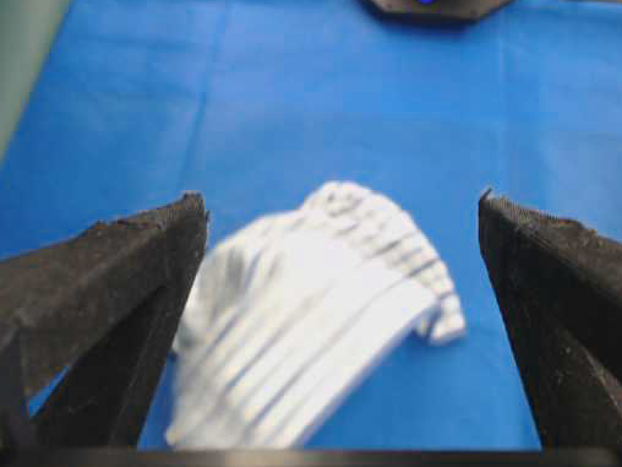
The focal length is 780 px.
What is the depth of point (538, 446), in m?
0.52
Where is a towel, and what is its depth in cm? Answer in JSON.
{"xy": [307, 314], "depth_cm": 55.4}
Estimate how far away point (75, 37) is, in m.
0.77
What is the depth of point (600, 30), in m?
0.78
